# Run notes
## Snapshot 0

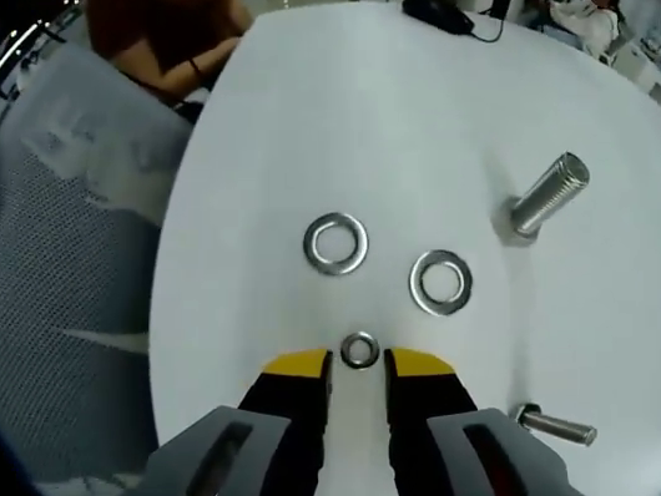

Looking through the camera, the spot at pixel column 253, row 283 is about 14 centimetres away.
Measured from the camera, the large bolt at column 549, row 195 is 9 centimetres away.
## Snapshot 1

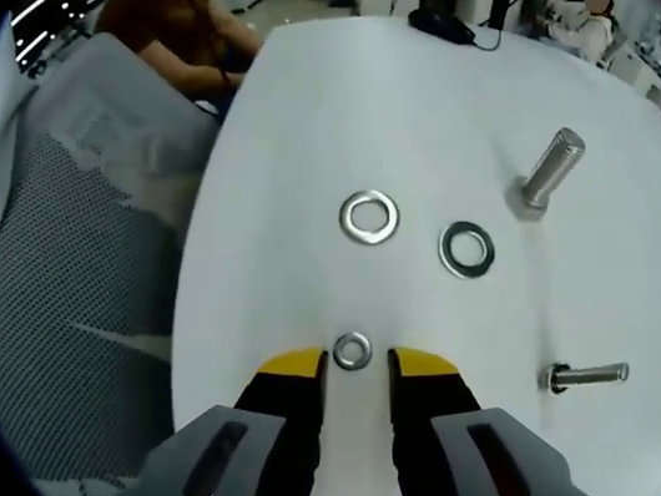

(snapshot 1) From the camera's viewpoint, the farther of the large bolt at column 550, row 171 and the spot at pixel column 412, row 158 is the spot at pixel column 412, row 158.
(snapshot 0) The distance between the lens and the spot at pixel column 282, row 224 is 15 centimetres.
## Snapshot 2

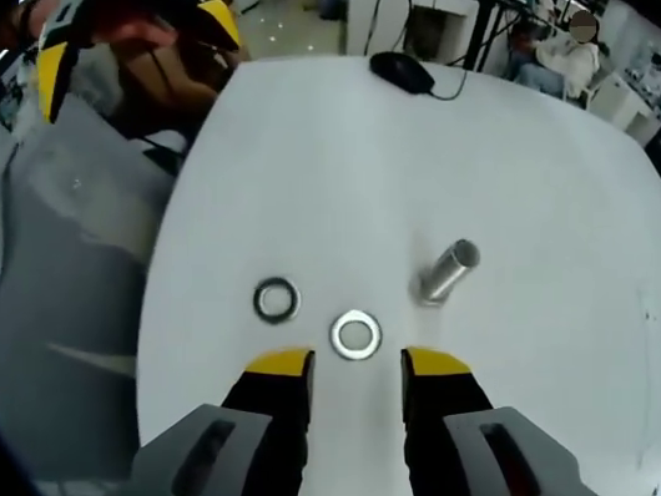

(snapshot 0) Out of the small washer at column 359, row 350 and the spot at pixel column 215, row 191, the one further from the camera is the spot at pixel column 215, row 191.
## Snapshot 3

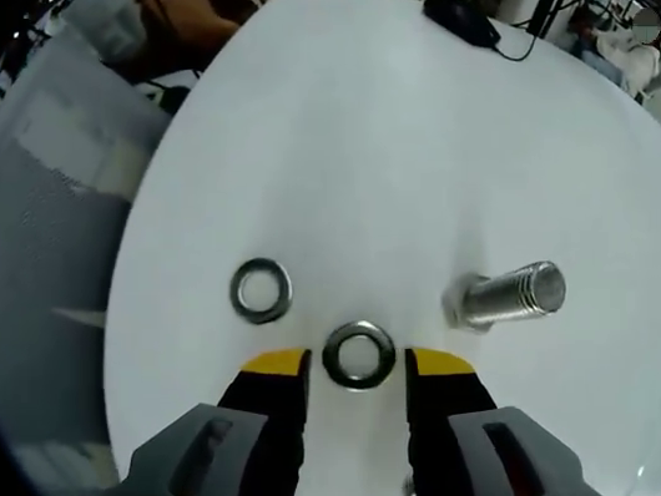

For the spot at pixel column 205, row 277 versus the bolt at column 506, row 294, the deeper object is the spot at pixel column 205, row 277.
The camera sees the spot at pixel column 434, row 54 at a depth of 19 centimetres.
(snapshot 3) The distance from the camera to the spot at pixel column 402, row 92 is 17 centimetres.
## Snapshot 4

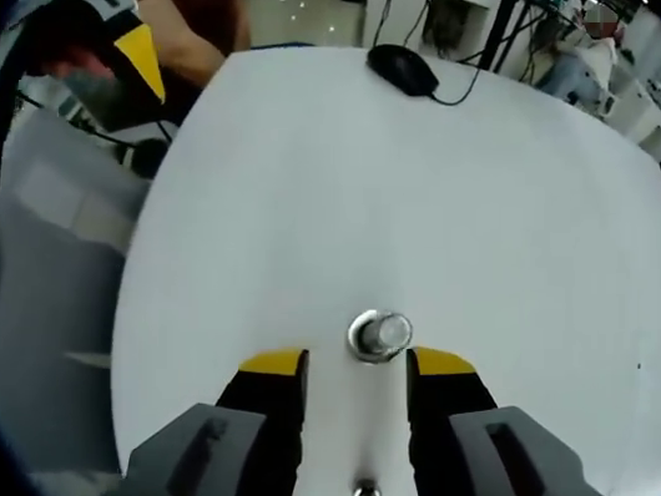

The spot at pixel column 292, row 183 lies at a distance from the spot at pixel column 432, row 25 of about 225 centimetres.
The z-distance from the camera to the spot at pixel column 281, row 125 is 25 centimetres.
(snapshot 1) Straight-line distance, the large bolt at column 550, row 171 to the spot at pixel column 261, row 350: 19 centimetres.
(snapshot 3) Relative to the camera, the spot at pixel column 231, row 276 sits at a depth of 14 centimetres.
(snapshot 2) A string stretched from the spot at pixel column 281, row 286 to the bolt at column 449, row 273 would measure 12 centimetres.
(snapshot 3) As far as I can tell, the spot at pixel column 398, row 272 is 14 centimetres from the camera.
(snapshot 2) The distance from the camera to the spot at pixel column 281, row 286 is 19 centimetres.
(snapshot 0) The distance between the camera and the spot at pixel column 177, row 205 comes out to 17 centimetres.
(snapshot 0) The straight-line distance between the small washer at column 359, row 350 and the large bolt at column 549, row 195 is 12 centimetres.
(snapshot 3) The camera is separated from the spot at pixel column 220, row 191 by 16 centimetres.
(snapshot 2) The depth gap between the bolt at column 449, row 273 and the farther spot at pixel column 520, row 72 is 90 centimetres.
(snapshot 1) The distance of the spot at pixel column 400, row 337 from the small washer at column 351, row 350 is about 3 centimetres.
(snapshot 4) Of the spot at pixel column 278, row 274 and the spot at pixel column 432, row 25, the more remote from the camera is the spot at pixel column 432, row 25.
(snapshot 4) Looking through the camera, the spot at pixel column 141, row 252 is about 20 centimetres away.
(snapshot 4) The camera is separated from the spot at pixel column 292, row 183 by 23 centimetres.
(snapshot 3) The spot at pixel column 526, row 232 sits 14 centimetres from the camera.
